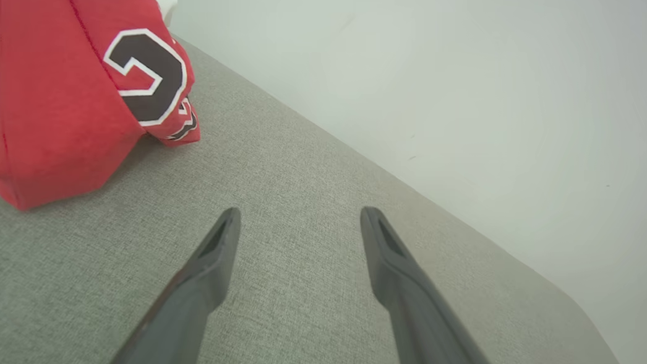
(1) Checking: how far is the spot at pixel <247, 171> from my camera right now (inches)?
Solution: around 10 inches
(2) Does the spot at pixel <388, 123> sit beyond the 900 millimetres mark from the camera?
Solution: no
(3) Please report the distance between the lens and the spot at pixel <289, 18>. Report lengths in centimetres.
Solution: around 55 centimetres
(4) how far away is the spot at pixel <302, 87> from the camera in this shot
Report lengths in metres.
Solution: around 0.60 metres
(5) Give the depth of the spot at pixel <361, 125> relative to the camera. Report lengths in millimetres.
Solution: around 634 millimetres
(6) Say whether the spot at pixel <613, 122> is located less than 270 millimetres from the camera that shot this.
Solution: no
